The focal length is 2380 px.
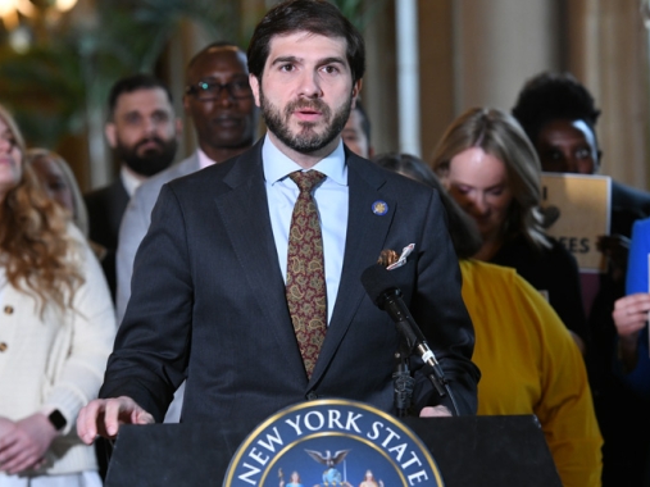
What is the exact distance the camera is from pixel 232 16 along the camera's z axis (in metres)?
22.5

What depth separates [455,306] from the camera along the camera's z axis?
533 cm

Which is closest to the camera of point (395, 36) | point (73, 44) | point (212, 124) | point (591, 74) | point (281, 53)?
point (281, 53)

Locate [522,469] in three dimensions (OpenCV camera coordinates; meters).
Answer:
(0.35, 0.40, 4.21)

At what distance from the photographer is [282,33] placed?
5.22 m

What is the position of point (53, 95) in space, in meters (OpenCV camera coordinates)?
(-4.01, -2.18, 35.03)

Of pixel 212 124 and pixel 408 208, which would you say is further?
pixel 212 124

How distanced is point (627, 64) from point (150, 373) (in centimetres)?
1326

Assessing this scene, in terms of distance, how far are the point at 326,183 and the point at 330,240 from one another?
0.15 meters

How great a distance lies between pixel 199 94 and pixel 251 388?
4389mm

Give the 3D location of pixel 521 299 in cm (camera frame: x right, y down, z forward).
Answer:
(62, 18, 757)

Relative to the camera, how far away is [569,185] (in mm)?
9705

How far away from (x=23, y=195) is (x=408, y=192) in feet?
12.5

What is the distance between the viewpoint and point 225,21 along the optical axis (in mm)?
21195

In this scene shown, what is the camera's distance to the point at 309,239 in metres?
5.25

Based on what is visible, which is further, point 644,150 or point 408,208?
point 644,150

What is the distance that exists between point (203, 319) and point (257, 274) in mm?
173

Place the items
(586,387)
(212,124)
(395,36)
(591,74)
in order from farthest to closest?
(395,36) → (591,74) → (212,124) → (586,387)

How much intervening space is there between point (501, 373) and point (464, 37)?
9.10 m

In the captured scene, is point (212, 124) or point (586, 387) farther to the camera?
point (212, 124)

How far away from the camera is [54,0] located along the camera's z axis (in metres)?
44.4

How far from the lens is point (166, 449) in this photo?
4185mm

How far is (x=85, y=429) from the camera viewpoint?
461 cm
